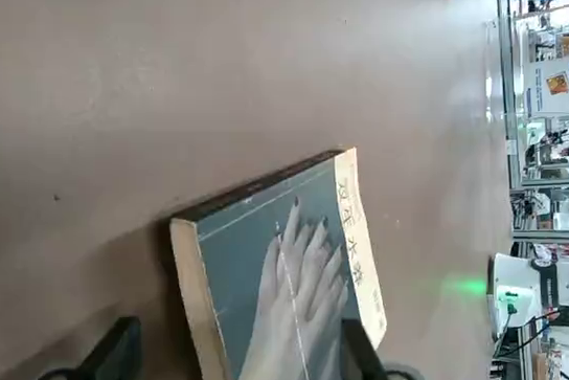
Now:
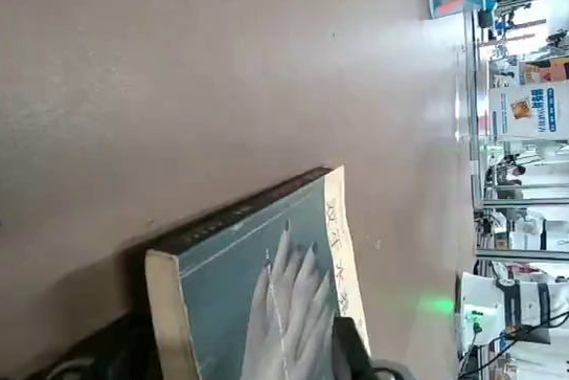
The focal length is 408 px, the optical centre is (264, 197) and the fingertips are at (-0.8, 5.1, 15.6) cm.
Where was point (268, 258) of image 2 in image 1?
[278, 228]
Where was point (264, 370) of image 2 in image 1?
[275, 324]
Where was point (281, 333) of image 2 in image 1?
[292, 295]
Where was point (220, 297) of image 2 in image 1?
[233, 259]
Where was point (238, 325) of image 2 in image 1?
[251, 284]
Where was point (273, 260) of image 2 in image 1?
[283, 231]
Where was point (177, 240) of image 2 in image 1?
[196, 210]
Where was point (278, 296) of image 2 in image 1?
[289, 263]
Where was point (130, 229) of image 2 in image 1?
[159, 204]
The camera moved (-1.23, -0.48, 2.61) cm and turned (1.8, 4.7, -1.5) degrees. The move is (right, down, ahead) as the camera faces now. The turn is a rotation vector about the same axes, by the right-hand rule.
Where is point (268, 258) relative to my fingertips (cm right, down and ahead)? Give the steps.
In image 1: (278, 228)
Lens distortion: small
With the camera's turn undone = (278, 228) rotated by (-1.8, -4.7, 1.5) degrees = (244, 241)
Disparity in x = 244 - 268 = -24 px
Pixels from centre = 244 - 264 = -20 px
Depth = (focal length * move right - pixels from centre * move ahead) / disparity = (408 * (-1.23) - (-20) * 2.61) / (-24) = (-501.84 - (-52.2)) / (-24) = -449.64 / (-24) = 18.7 cm
Right of the camera = (x - centre x) * depth / focal length = (268 - 264) * 18.7 / 408 = 0.2 cm
Down from the camera = (y - centre y) * depth / focal length = (258 - 197) * 18.7 / 408 = 2.8 cm
Offset = (right, down, depth) - fingertips = (0.2, 2.8, 18.7) - (-0.8, 5.1, 15.6) = (1.0, -2.3, 3.1) cm
Would the fingertips close on that exact spot? no
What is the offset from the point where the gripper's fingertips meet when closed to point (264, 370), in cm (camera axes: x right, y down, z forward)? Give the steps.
In image 1: (275, 324)
Lens distortion: small
With the camera's turn undone = (275, 324) rotated by (-1.8, -4.7, 1.5) degrees = (238, 338)
Disparity in y = 338 - 370 = -32 px
Pixels from centre = 338 - 197 = 141 px
Depth = (focal length * move down - pixels from centre * move ahead) / disparity = (408 * (-0.48) - 141 * 2.61) / (-32) = (-195.84 - 368.01) / (-32) = -563.85 / (-32) = 17.6 cm
Right of the camera = (x - centre x) * depth / focal length = (264 - 264) * 17.6 / 408 = 0.0 cm
Down from the camera = (y - centre y) * depth / focal length = (370 - 197) * 17.6 / 408 = 7.5 cm
Offset = (right, down, depth) - fingertips = (0.0, 7.5, 17.6) - (-0.8, 5.1, 15.6) = (0.8, 2.4, 2.0) cm
Would the fingertips close on that exact spot? no
